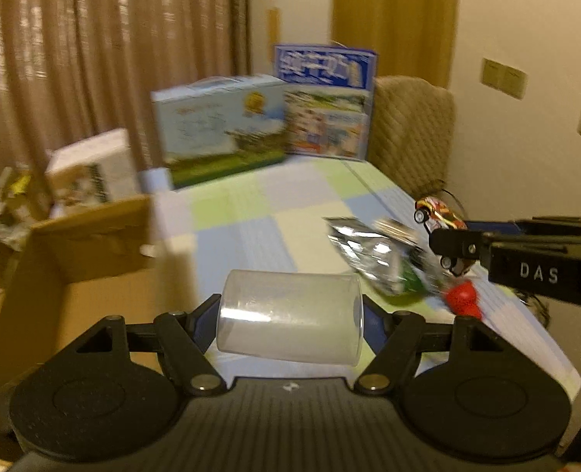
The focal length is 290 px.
What's the camera depth reading for the spot at 253,110 in cm? A rough figure will do.
55

How far away does the spot at 279,163 sit from the point where this was shot in cm? A rough figure will do.
67

What distance separates the spot at 353,127 from the camera in cm? A rough figure will do.
64

